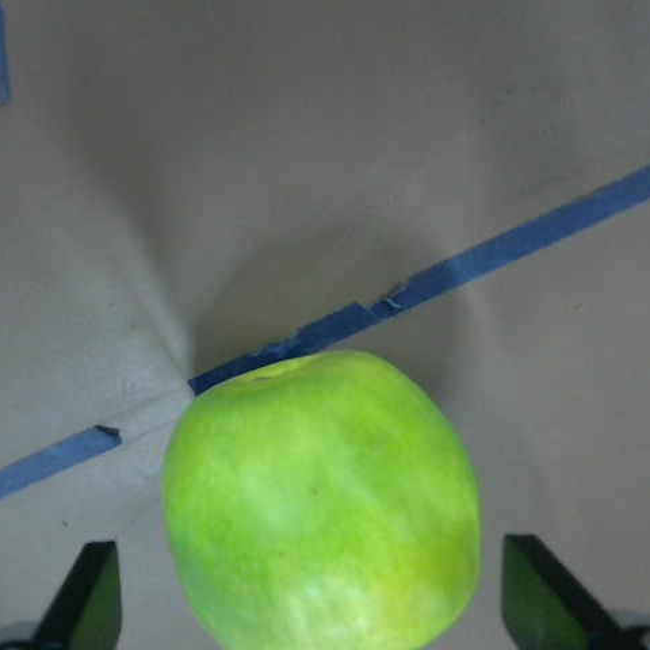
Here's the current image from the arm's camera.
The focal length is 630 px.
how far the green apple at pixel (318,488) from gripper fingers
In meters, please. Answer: Estimated at 0.032 meters.
